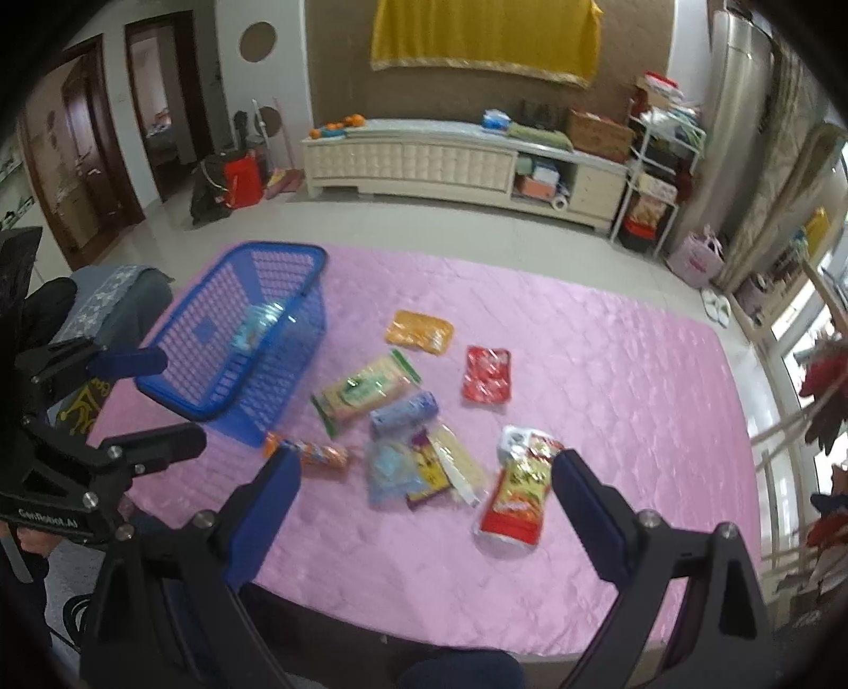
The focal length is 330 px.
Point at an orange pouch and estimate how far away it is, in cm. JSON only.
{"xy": [419, 332], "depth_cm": 45.2}
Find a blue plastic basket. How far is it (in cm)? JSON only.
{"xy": [297, 255], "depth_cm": 39.1}
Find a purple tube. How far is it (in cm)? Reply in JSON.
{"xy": [406, 414], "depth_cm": 36.0}
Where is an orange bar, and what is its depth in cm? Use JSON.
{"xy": [313, 453], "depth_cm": 32.3}
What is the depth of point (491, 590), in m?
0.260
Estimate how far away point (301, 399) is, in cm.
38.8
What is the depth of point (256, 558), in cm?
6.7
